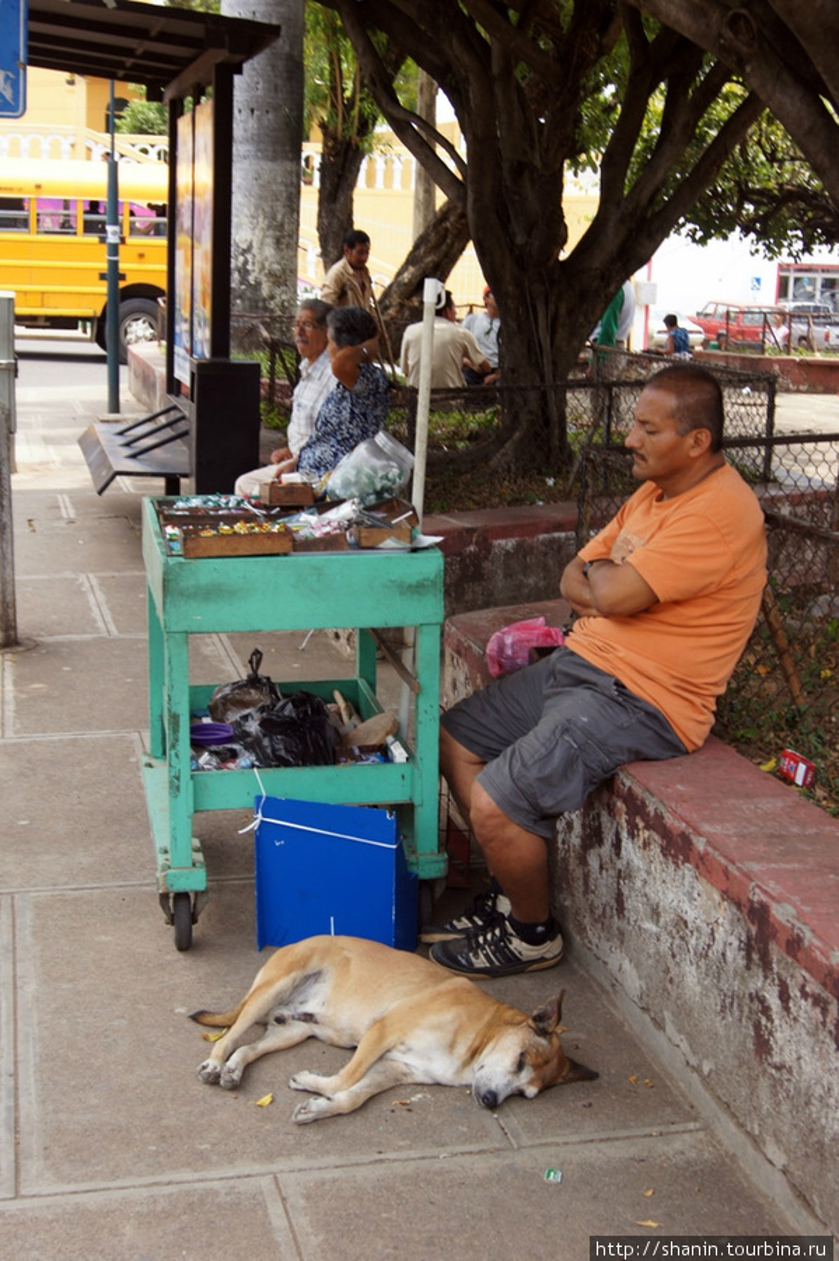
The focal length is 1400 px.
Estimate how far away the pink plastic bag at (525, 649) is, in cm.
492.6
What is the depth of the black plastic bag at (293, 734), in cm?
469.5
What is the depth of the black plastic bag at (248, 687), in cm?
503.1
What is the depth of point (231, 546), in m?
4.156
